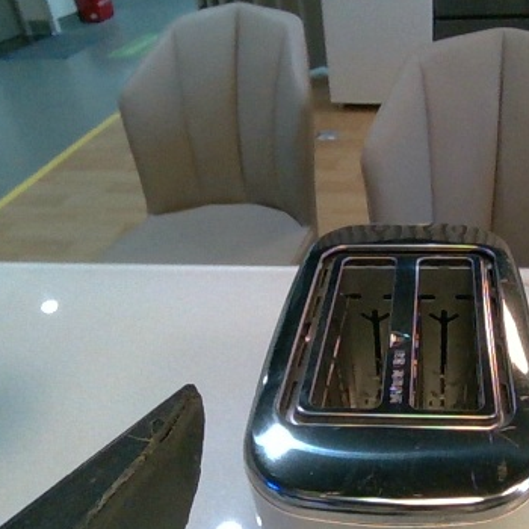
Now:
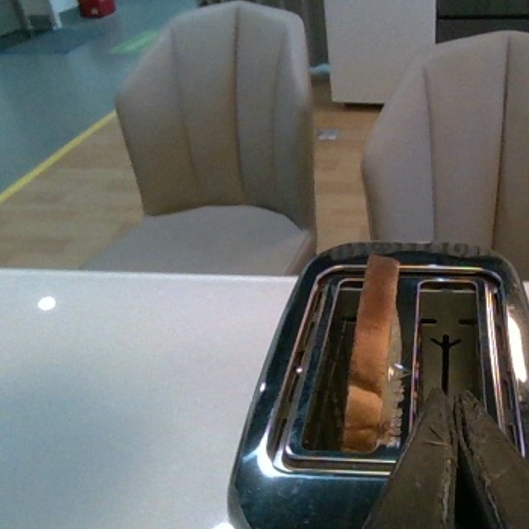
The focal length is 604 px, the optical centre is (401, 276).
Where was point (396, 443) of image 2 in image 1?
[398, 400]
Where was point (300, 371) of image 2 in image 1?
[307, 339]
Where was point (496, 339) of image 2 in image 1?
[491, 310]
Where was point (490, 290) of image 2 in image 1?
[485, 266]
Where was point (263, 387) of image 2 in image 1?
[273, 353]
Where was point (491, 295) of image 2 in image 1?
[486, 271]
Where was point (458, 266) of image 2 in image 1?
[455, 245]
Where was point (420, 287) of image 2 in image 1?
[419, 264]
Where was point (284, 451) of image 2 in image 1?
[295, 408]
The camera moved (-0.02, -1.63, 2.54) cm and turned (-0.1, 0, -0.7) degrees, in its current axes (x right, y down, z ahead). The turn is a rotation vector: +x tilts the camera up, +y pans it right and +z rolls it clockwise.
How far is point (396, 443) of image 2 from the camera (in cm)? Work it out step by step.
Same point in image 1: (398, 400)
Lens distortion: small
With the camera's turn undone = (398, 400) rotated by (0.1, 0, 0.7) degrees = (396, 399)
Disparity in y = 399 − 443 = -44 px
Pixels from centre = 399 − 276 = 123 px
Depth = (focal length × move down − pixels from centre × move ahead) ÷ disparity = (604 × (-1.63) − 123 × 2.54) ÷ (-44) = (-984.52 − 312.42) ÷ (-44) = -1296.94 ÷ (-44) = 29.5 cm
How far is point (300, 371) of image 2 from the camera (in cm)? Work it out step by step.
Same point in image 1: (307, 339)
Lens distortion: small
With the camera's turn undone = (307, 339) rotated by (0.1, 0, 0.7) degrees = (306, 337)
Disparity in y = 337 − 371 = -34 px
Pixels from centre = 337 − 276 = 61 px
Depth = (focal length × move down − pixels from centre × move ahead) ÷ disparity = (604 × (-1.63) − 61 × 2.54) ÷ (-34) = (-984.52 − 154.94) ÷ (-34) = -1139.46 ÷ (-34) = 33.5 cm
